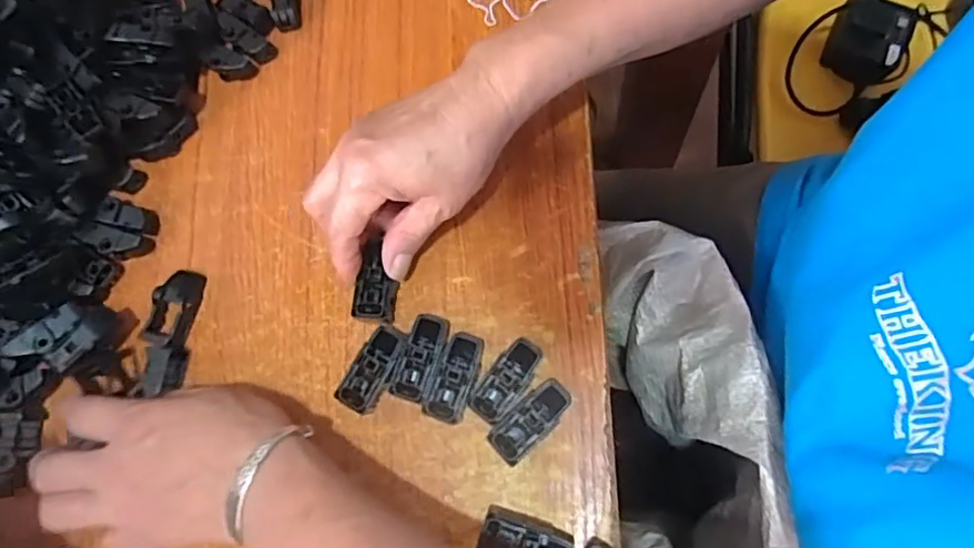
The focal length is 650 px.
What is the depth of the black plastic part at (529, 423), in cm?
36.8
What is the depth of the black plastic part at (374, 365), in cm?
38.6
